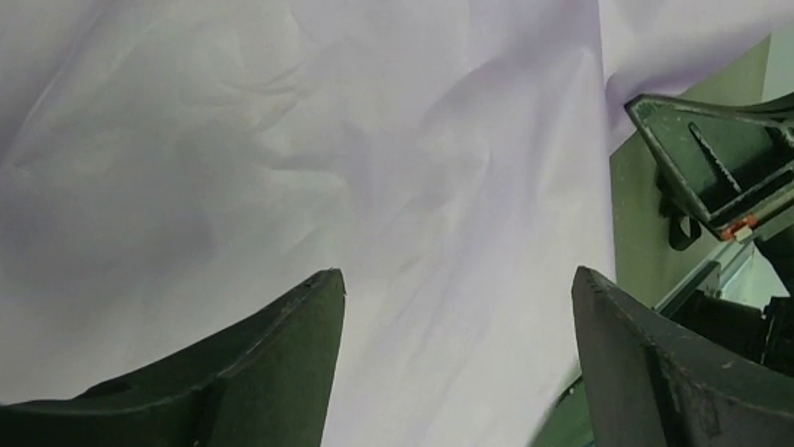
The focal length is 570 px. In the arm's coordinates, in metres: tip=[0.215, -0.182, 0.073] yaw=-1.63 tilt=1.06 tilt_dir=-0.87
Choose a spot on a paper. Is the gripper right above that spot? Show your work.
Paper: pixel (265, 72)
Where the gripper would land: (311, 244)
Gap right in the picture ≈ -0.014 m
Gap up in the picture ≈ 0.054 m
Picture right, in the arm's axes = (cos(yaw), sin(yaw)) = (cos(-1.63), sin(-1.63)) = (-0.059, -0.998)
Picture up, in the arm's axes = (-sin(yaw), cos(yaw)) = (0.998, -0.059)
Move = gap right × picture right + gap up × picture up = -0.014 × (-0.059, -0.998) + 0.054 × (0.998, -0.059) = (0.055, 0.011) m
Target = tip + move = (0.215, -0.182) + (0.055, 0.011) = (0.270, -0.171) m
Length of the move = √(0.055² + 0.011²) = 0.056 m
Lined up (within 0.02 m)? 0.056 ≥ 0.02, so no
